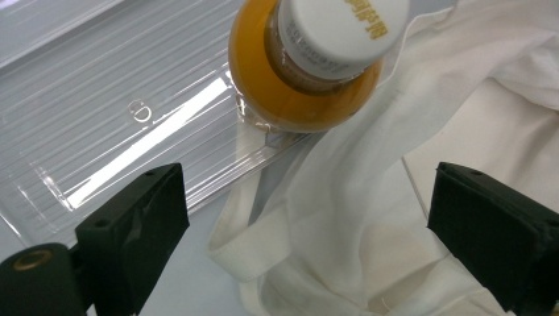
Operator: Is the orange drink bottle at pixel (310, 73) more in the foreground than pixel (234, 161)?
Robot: Yes.
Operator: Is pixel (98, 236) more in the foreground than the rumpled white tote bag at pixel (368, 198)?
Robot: Yes.
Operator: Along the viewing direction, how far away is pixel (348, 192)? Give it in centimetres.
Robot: 18.1
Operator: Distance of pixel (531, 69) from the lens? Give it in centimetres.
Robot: 21.1
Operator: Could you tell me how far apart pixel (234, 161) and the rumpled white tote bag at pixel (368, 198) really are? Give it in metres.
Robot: 0.109
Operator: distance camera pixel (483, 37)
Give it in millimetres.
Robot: 187
